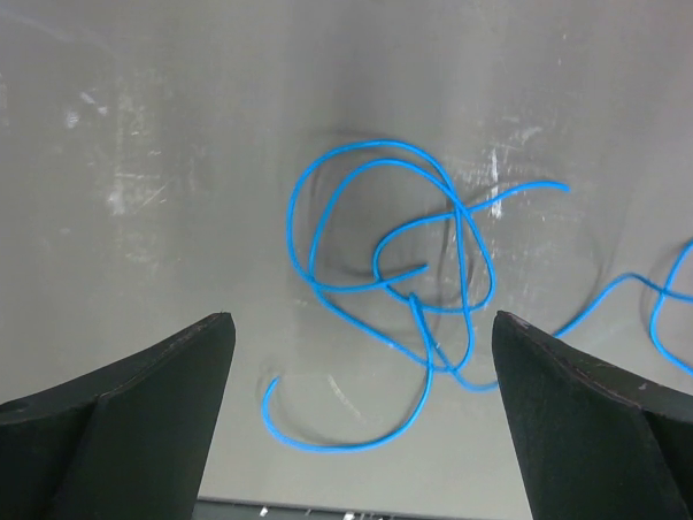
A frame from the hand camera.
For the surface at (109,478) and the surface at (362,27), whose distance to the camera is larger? The surface at (362,27).
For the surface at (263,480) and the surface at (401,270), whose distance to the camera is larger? The surface at (263,480).
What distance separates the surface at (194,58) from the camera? Around 16.4 cm.
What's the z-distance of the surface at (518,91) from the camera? Around 17.1 cm.
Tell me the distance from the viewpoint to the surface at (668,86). Around 17.2 cm.
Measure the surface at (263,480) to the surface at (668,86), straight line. Around 25.0 cm.
